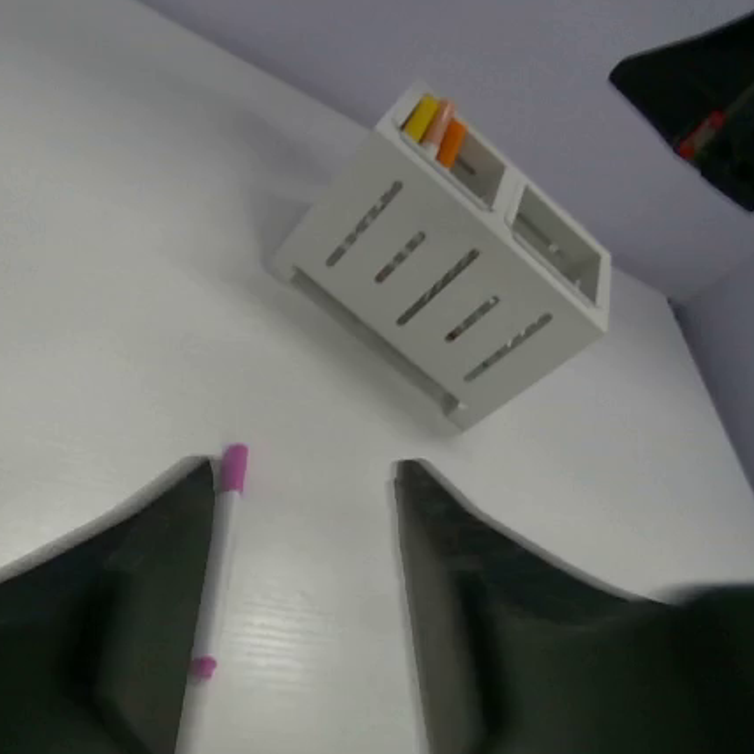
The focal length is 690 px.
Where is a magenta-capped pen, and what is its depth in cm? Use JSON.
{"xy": [235, 460], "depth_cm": 37.2}
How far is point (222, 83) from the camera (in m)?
0.568
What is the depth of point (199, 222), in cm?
46.3
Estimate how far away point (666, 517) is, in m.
0.607
